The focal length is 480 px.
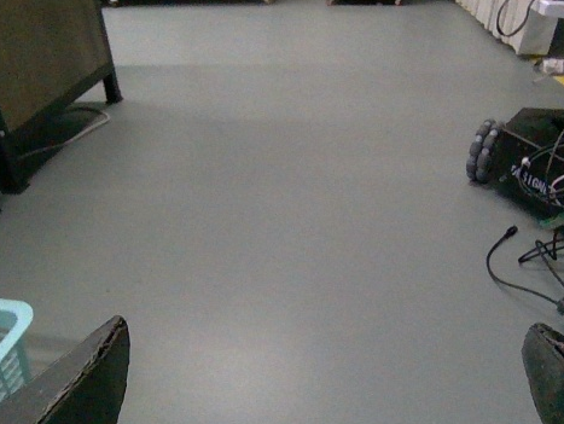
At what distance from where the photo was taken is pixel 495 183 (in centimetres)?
112.5

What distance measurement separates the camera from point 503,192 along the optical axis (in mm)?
1129

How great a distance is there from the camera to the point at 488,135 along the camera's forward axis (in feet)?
3.688

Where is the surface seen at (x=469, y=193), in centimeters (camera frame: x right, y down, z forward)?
(46.5, -4.5, 119.0)

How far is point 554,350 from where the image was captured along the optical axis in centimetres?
8.8

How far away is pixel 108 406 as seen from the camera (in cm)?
8.7

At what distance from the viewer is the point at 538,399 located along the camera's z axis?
0.305ft

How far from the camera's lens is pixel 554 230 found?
99.4 cm

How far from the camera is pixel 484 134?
1.139 m

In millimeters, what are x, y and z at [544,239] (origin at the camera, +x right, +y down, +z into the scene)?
(560, 59, 1015)

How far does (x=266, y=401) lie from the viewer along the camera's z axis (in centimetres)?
69.1

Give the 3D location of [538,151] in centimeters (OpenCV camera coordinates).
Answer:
(53.2, -12.5, 99.3)
